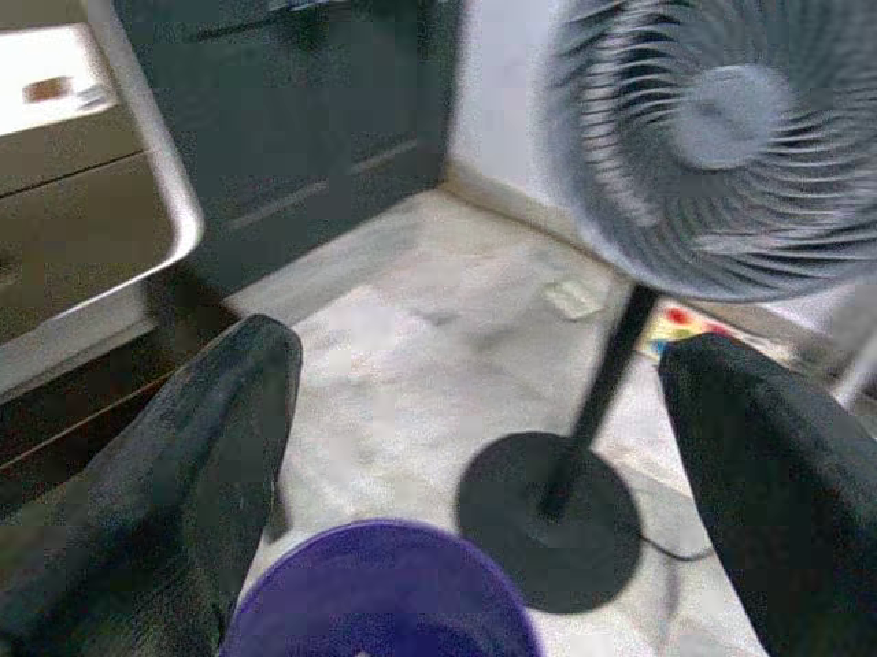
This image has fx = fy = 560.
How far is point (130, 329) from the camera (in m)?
0.502
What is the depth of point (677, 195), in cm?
39.2
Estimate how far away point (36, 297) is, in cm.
37.6
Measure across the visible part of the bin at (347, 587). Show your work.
Real span ≈ 22.7 cm
Endpoints: (252, 587), (513, 587)
Span in pixels = 513 - 252 = 261 px
